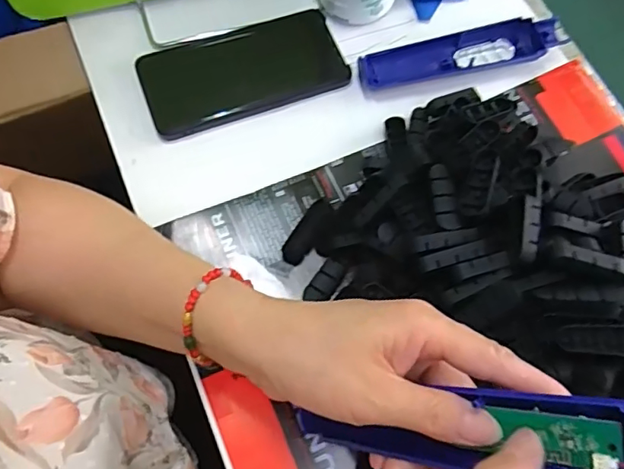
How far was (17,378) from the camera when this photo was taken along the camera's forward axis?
225 mm

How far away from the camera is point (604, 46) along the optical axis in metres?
0.535

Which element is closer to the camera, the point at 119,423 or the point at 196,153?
the point at 119,423

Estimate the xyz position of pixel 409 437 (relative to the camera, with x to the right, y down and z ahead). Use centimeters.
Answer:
(4.6, 9.6, 25.1)

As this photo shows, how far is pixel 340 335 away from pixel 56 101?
0.882m

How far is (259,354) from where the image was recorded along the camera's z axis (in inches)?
9.53

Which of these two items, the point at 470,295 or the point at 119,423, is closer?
the point at 119,423

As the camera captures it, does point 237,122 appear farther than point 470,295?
Yes

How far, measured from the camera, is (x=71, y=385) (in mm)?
243

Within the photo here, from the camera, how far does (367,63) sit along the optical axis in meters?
0.413

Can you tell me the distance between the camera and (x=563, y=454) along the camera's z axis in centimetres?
21.6

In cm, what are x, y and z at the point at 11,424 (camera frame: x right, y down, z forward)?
(-11.4, 7.2, 21.1)

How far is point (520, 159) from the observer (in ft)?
1.183

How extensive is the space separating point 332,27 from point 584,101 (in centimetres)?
21.8

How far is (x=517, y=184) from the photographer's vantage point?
337mm

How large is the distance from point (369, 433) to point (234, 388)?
110mm

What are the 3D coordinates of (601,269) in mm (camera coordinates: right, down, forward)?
(165, 20, 292)

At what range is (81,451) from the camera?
0.232m

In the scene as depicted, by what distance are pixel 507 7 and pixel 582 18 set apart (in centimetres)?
11.7

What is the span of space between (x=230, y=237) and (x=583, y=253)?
227 millimetres

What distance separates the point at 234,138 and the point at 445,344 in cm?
24.9

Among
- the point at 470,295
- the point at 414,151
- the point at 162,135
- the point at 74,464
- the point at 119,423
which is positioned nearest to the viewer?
the point at 74,464

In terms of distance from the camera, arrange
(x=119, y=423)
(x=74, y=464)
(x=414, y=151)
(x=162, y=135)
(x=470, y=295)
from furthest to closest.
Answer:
1. (x=162, y=135)
2. (x=414, y=151)
3. (x=470, y=295)
4. (x=119, y=423)
5. (x=74, y=464)
